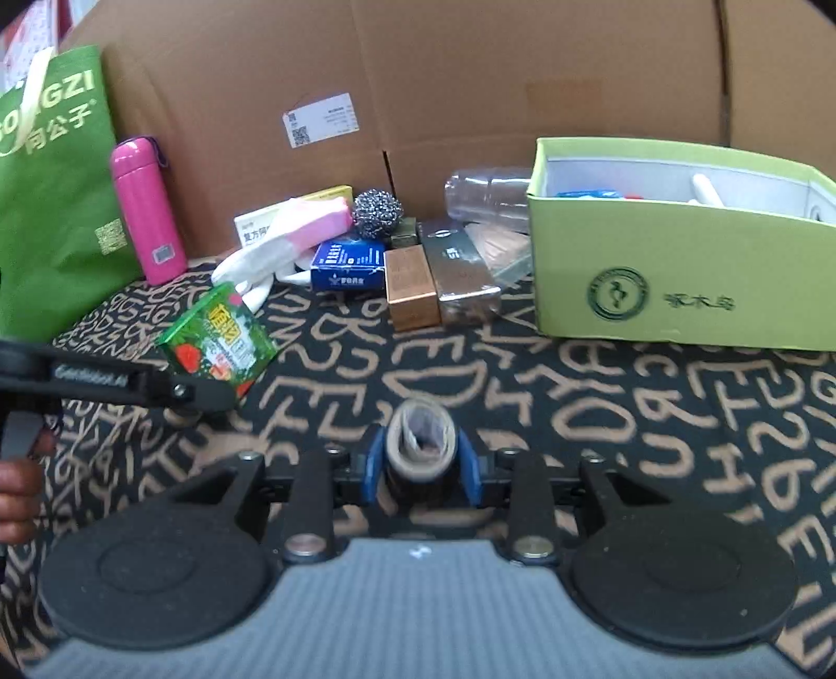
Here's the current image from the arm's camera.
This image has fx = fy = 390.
With the gripper opened to 8 centimeters, will the steel scourer fit between the fingers? yep
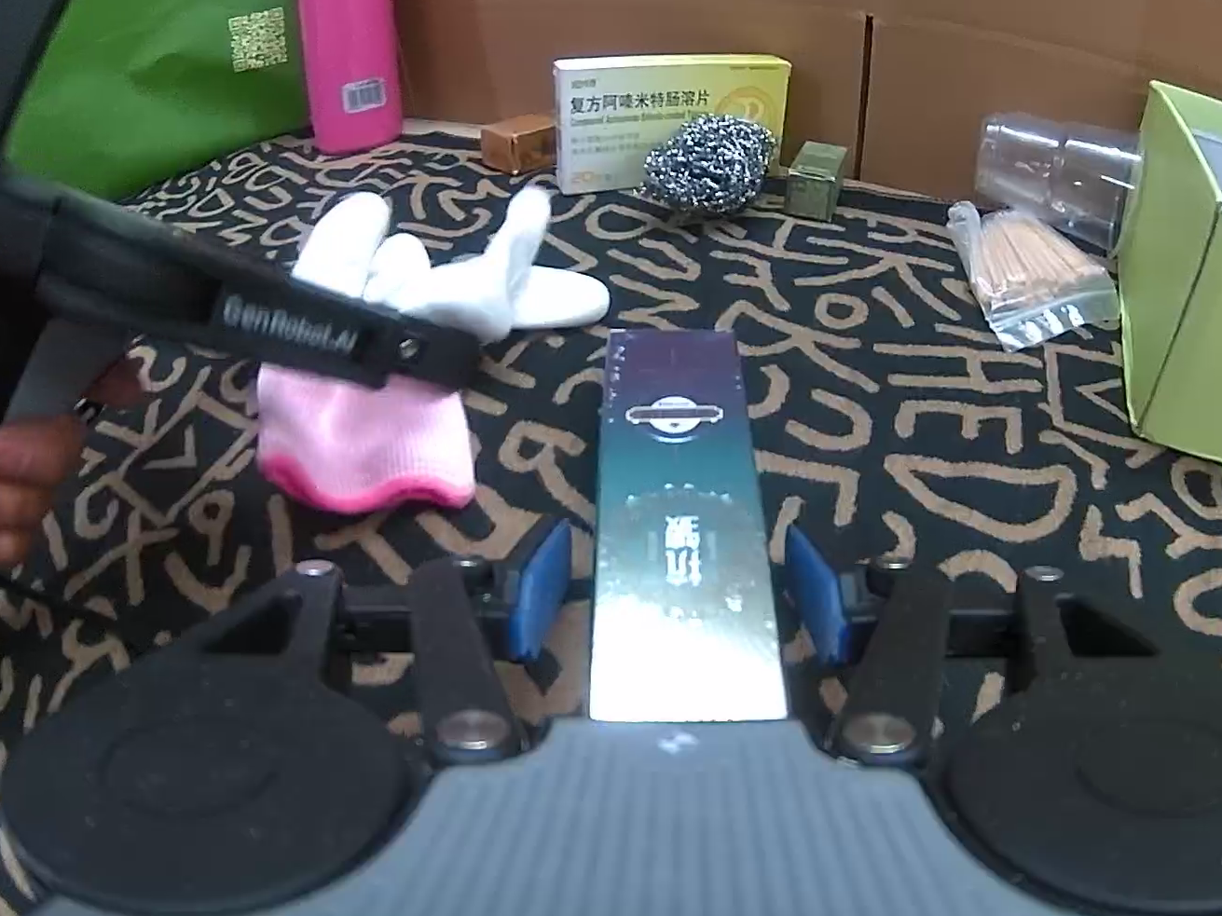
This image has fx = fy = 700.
With the gripper opened to 4 centimeters, will the steel wool scourer fit between the fingers? nope
